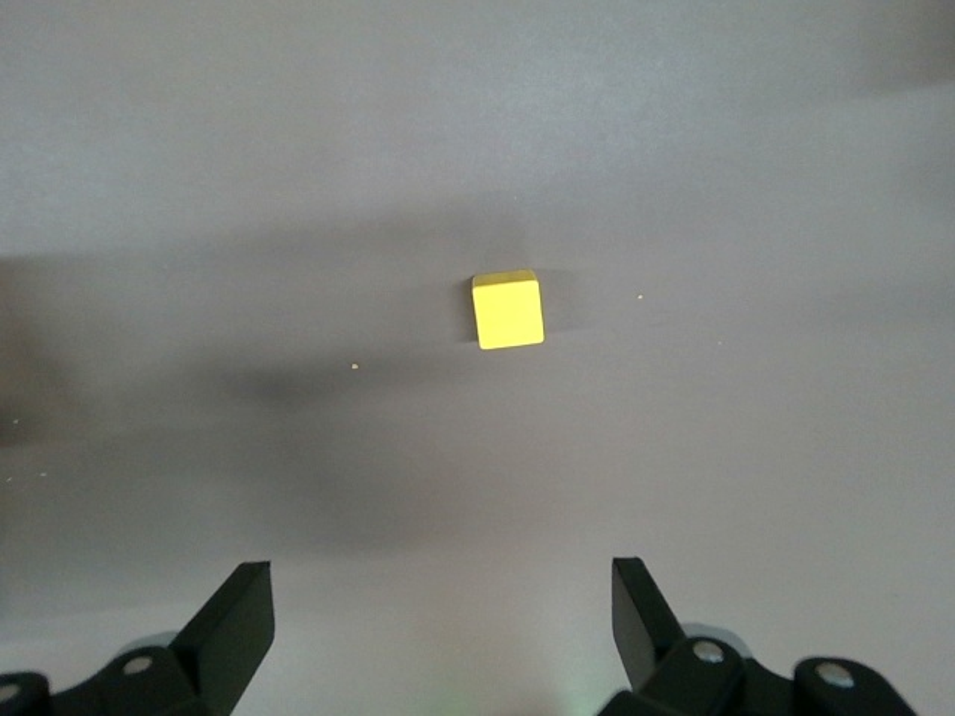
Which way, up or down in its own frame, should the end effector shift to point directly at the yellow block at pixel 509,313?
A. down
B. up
B
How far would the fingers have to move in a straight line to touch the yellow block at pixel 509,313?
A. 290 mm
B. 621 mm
A
